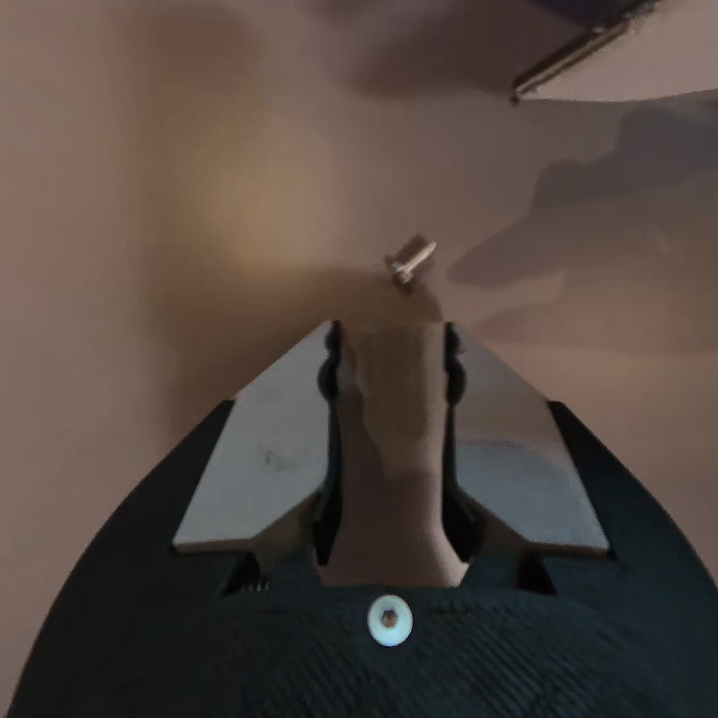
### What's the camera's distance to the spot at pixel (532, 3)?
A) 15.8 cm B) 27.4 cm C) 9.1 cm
A

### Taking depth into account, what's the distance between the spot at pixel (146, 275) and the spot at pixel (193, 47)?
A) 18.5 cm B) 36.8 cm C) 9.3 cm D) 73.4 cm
C

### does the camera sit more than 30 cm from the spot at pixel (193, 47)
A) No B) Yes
A

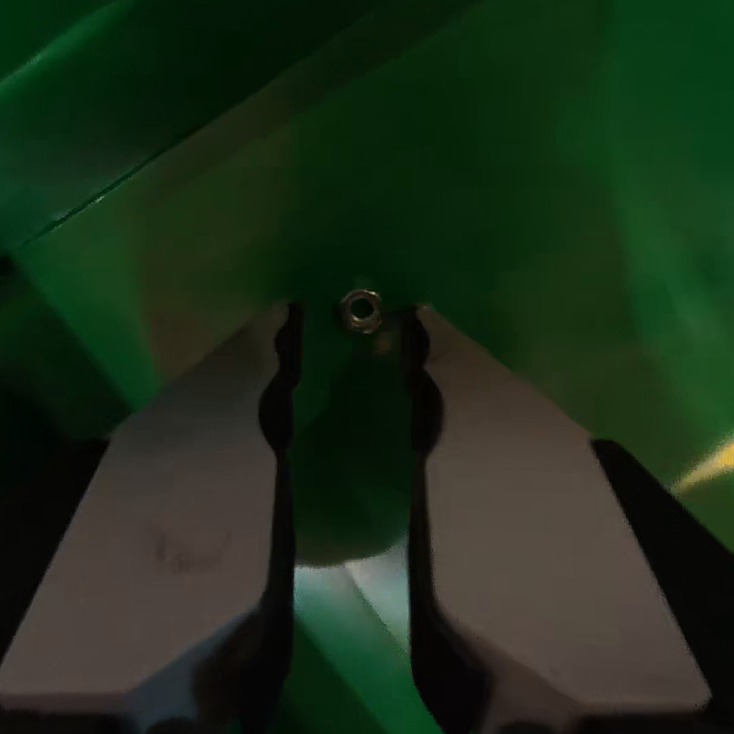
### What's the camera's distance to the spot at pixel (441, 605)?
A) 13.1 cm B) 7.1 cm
B

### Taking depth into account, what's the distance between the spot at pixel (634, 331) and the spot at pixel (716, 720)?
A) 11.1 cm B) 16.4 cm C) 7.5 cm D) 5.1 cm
A

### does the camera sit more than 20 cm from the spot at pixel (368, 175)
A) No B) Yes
A

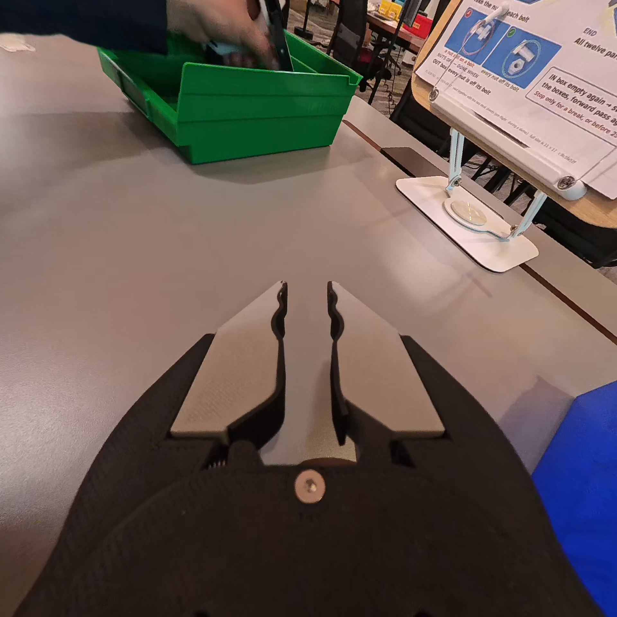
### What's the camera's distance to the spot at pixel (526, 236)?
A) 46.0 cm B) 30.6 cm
A

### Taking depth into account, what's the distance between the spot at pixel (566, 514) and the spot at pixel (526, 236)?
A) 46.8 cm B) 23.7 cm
A

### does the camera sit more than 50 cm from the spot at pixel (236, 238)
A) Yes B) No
B

